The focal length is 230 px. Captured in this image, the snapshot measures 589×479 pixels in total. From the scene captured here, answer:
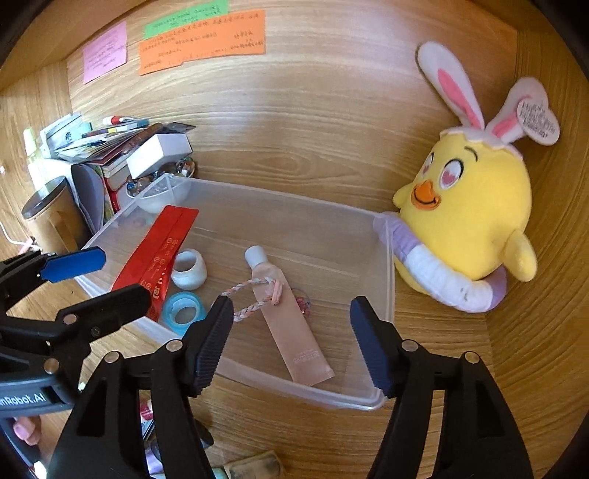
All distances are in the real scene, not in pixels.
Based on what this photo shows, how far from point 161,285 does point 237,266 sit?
85mm

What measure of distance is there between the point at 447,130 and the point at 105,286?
0.411m

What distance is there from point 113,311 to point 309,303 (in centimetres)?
16.2

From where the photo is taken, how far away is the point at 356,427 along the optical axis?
12.7cm

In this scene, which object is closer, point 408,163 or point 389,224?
point 389,224

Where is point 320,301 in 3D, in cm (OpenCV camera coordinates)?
(2.9, 5.4, 21.2)

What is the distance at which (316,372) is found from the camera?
152mm

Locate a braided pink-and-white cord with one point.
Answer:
(250, 295)

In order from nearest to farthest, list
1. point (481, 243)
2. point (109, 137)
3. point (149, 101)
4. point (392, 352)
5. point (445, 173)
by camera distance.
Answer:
point (392, 352)
point (481, 243)
point (445, 173)
point (109, 137)
point (149, 101)

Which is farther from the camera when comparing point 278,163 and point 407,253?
point 278,163

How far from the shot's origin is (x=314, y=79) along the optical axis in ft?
0.695

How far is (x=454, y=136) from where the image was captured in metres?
0.149

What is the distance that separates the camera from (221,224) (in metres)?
0.259

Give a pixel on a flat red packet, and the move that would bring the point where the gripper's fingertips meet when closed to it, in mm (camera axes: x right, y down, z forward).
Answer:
[158, 258], offset (-125, -23, 60)

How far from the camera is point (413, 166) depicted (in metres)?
0.252

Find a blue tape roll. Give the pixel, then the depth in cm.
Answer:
(184, 308), 18.7 cm

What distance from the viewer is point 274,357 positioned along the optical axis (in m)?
0.172

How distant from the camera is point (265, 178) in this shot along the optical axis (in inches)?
12.36

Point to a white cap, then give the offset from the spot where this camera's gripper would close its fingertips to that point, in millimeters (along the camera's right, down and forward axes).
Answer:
[255,256], offset (-35, -25, 92)

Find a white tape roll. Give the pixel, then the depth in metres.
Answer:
(190, 271), 0.196 metres

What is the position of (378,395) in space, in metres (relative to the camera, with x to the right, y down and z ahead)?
(0.044, 0.075, 0.089)

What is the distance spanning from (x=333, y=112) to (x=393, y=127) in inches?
2.94
